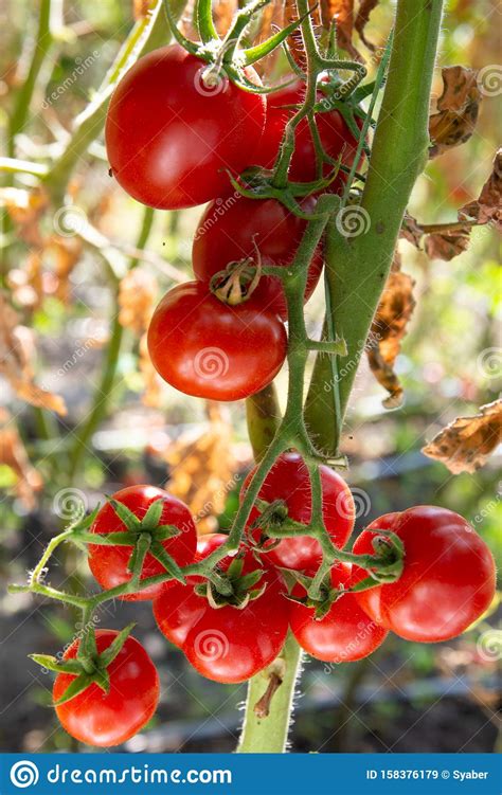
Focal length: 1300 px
How far into the scene is the cluster of red tomatoes at x=264, y=592, counting from the camera?
52.7 cm
ok so the ripe red tomato at x=179, y=129 and the withered leaf at x=390, y=333, which one is further away from the camera in this shot
the withered leaf
Along the viewing direction, how far away is the green calyx on tomato at x=85, y=665?
50.5 cm
